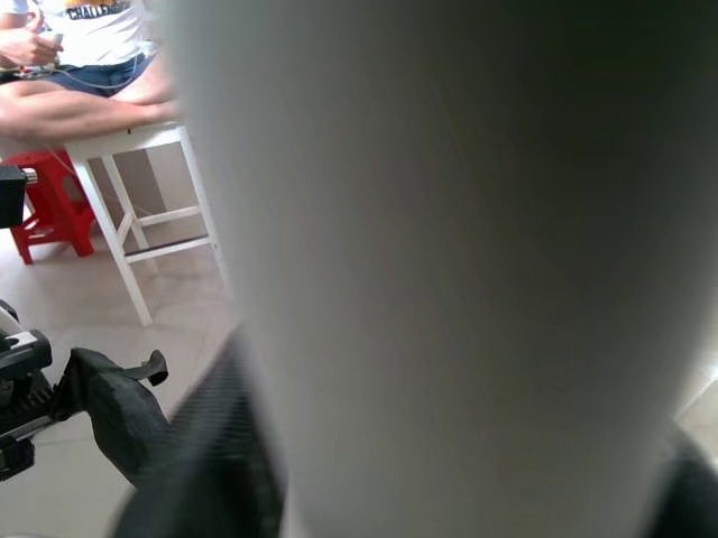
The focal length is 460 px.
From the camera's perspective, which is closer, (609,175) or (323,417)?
(609,175)

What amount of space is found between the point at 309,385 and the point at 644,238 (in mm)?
45

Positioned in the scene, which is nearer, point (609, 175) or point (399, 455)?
point (609, 175)

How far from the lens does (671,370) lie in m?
0.047

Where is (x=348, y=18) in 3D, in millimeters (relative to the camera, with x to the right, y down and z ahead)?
(-1, -30, 56)

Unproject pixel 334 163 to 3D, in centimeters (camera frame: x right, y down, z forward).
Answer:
(-0.3, -1.4, 6.2)

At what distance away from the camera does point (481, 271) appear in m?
0.047

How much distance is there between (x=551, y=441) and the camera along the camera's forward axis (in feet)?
0.204

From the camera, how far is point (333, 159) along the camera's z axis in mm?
62

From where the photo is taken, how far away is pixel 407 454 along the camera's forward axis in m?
0.064

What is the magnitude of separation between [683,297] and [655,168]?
0.045ft

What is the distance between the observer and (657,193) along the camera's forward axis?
0.039m

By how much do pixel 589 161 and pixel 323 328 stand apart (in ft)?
0.120

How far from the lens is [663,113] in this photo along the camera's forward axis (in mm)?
36

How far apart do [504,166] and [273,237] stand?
0.033 m

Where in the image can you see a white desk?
(147,191)

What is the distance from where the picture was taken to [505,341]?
0.161ft
